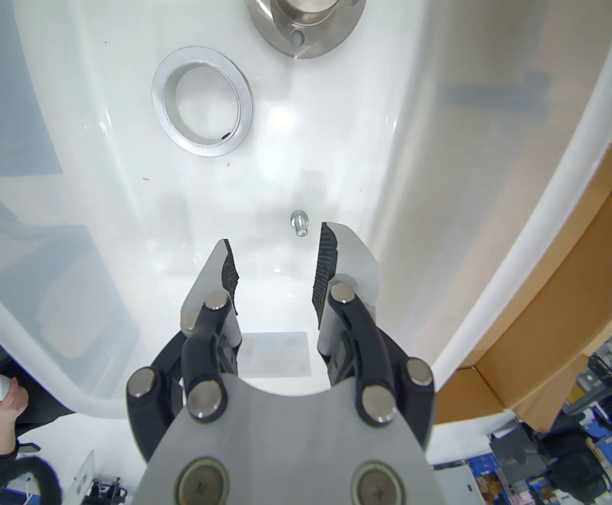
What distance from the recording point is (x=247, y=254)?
0.184m

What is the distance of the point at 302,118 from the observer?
131 millimetres

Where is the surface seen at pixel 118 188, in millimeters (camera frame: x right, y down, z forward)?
(-114, -37, 149)

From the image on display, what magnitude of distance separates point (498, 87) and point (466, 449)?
537.5 cm

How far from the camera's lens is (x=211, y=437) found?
0.051m

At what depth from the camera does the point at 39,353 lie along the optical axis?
9.0 centimetres

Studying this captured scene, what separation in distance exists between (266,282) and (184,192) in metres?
0.096

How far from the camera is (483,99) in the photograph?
0.092 m

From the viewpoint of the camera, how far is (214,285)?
0.313ft

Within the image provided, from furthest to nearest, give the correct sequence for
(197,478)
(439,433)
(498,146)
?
(439,433) > (498,146) > (197,478)

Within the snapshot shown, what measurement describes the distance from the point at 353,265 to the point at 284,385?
84 mm

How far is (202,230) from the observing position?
170 millimetres

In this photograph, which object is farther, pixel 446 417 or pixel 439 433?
pixel 439 433

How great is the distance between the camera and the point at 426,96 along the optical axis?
124 millimetres

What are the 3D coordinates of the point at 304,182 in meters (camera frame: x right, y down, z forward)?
(0.007, -0.041, 0.153)

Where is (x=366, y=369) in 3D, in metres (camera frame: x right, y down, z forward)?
(0.021, 0.035, 0.063)

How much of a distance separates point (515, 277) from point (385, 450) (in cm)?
7.5

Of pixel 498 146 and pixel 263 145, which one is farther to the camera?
pixel 263 145

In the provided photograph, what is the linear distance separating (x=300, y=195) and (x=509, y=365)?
0.347m

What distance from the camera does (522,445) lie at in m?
2.419

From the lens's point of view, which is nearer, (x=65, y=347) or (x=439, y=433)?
(x=65, y=347)

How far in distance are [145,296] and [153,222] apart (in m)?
0.081

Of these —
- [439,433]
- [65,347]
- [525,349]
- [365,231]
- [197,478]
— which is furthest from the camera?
[439,433]
